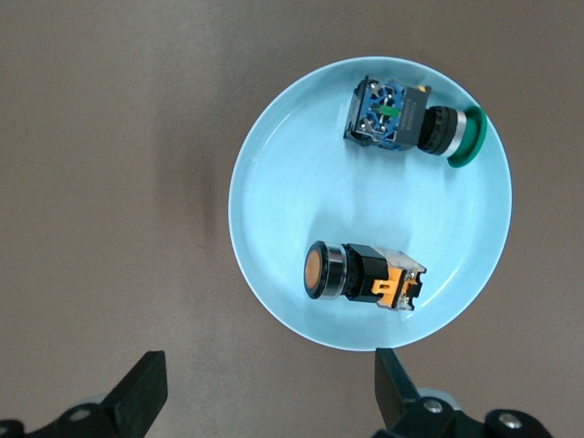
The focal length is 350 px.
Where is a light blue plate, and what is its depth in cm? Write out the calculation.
Pixel: (307, 186)
Edge pixels: (229, 203), (510, 203)
Size in the image = 510 - 229 = 281 px
Real size ~ 18.3 cm
Distance from the camera = focal length * real size / size in the image = 350 * 18.3 / 281 = 22.8 cm
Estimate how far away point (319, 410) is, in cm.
25.2
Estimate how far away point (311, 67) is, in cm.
22.2
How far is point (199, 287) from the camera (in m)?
0.230
